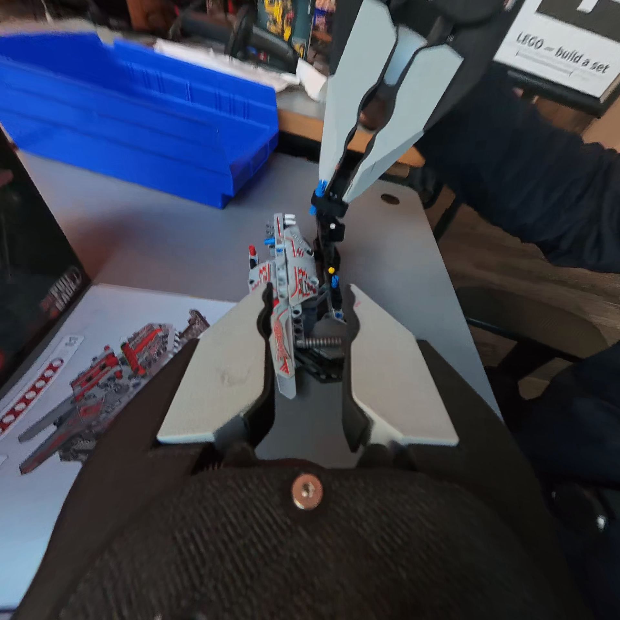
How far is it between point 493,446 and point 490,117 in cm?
30.1

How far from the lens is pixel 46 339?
19.0 centimetres

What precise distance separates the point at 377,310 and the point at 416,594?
83 millimetres

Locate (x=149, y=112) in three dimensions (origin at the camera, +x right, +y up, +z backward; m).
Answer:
(-0.160, 0.197, -0.260)

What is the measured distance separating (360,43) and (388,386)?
7.20 inches

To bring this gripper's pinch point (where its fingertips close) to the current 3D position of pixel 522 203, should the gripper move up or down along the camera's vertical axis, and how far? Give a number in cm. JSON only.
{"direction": "up", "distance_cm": 10.3}

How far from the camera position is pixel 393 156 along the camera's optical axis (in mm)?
159

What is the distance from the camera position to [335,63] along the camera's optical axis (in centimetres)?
14.6

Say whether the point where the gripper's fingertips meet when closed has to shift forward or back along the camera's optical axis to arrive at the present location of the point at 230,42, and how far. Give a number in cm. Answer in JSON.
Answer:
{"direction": "forward", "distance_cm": 43.1}

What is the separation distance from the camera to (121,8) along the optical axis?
54.0 centimetres

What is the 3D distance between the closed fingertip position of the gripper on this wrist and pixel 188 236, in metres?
0.209

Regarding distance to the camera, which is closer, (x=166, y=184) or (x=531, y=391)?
(x=166, y=184)

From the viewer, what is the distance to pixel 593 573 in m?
0.175

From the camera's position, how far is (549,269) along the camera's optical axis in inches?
73.01

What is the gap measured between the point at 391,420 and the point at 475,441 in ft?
0.064

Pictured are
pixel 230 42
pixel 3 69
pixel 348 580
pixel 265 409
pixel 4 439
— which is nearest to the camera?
pixel 348 580

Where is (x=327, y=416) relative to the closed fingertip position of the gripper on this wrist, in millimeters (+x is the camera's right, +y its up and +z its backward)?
(14, -96, -45)

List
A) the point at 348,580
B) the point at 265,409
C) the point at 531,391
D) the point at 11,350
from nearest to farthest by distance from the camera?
the point at 348,580 < the point at 265,409 < the point at 11,350 < the point at 531,391

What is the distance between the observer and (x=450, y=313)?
0.988ft

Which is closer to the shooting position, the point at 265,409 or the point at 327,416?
the point at 265,409

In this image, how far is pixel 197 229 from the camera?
0.306 metres

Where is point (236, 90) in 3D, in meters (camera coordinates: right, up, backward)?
(-0.114, 0.338, -0.402)

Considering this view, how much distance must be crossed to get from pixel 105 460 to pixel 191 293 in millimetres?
203

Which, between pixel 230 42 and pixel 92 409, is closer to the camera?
pixel 92 409

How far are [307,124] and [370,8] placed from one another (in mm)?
354

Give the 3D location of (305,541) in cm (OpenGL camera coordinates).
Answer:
(-0.1, -3.9, -4.4)

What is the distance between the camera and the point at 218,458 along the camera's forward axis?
6.5cm
